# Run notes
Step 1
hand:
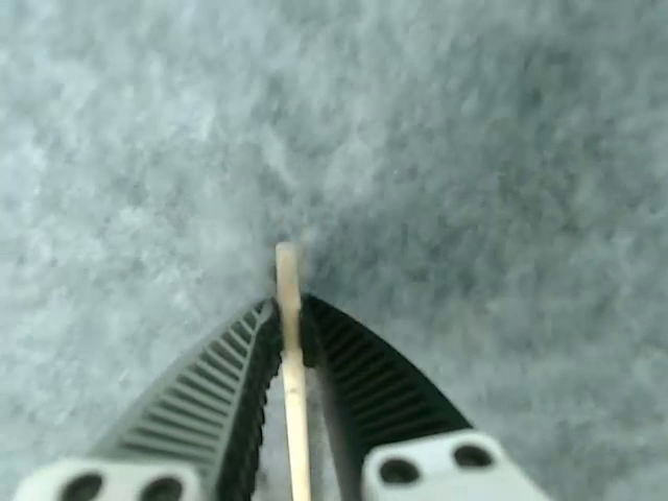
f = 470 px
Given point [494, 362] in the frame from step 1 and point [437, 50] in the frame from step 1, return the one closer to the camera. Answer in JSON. {"estimate": "point [437, 50] in the frame from step 1"}
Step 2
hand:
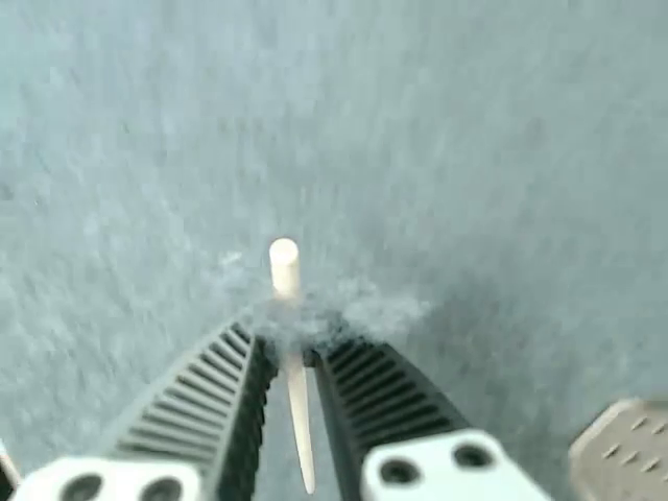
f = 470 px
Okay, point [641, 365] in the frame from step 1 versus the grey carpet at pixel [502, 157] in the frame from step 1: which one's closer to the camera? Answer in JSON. {"estimate": "grey carpet at pixel [502, 157] in the frame from step 1"}
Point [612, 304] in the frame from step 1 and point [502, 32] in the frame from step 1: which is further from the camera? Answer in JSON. {"estimate": "point [612, 304] in the frame from step 1"}
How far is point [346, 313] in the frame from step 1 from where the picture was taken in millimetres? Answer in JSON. {"estimate_mm": 114}
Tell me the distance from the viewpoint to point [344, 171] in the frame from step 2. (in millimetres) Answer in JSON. {"estimate_mm": 315}
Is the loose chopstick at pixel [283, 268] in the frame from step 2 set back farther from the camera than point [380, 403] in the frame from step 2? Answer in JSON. {"estimate": true}
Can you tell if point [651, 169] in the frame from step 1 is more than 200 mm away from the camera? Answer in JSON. {"estimate": false}
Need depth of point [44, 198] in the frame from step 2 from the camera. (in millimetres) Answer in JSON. {"estimate_mm": 292}
